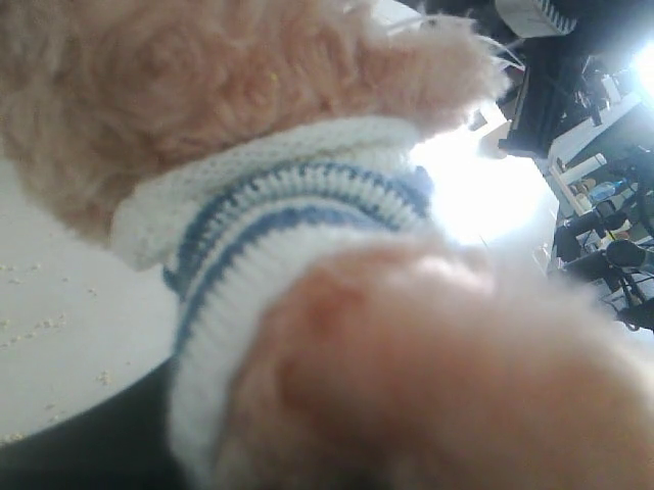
How far would I have to move to get from the spot at (601, 285) to the spot at (73, 243) in a straight line? Report lengths in centimeters.
Around 106.3 centimetres, point to point.
Is the spot at (73, 243) farther from the camera than the spot at (463, 229), or is it the other way around?
The spot at (463, 229).
What distance separates the spot at (485, 131) from the camera? Report lengths in centimeters.
Depth: 146.5 centimetres.
Find the distance between the spot at (52, 280) and the camera. Report lengths in centimeters.
It's 24.6 centimetres away.
Out of the spot at (601, 285) and the spot at (24, 221), which one is the farther away?
It's the spot at (601, 285).
